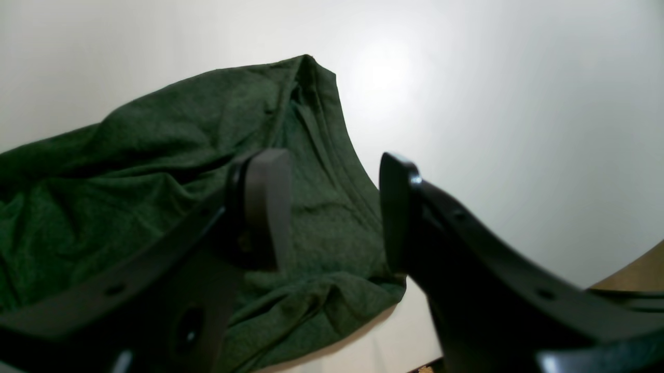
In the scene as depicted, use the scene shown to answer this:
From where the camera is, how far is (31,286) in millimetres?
186

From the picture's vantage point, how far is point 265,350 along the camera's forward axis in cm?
19.8

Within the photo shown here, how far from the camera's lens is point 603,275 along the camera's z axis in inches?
10.28

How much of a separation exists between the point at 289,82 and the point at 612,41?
406 mm

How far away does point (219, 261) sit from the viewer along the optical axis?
3.08 inches

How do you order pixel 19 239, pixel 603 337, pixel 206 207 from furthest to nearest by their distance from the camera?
pixel 19 239 → pixel 206 207 → pixel 603 337

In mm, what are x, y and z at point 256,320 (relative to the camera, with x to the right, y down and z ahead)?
(-52, 94, 198)

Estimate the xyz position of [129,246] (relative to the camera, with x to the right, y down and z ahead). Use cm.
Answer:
(-14.3, 4.2, 20.1)

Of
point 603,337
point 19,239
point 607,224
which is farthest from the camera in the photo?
point 607,224

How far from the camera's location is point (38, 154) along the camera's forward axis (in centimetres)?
20.5

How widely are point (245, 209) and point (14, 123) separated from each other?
0.258 m

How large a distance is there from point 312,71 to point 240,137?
0.088 meters

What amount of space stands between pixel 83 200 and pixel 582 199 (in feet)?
1.426

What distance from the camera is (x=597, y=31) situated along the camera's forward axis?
34.2 centimetres

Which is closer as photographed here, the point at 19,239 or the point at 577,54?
the point at 19,239

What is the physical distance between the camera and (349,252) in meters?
0.222

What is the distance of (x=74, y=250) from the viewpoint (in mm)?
197

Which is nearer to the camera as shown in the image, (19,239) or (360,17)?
(19,239)

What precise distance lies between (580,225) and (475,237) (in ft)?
0.954

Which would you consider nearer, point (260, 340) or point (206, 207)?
point (206, 207)

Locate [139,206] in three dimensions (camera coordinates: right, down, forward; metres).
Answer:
(-0.141, 0.014, 0.209)

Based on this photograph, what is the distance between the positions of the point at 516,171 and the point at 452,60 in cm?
12.8

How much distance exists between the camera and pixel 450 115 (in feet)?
0.899
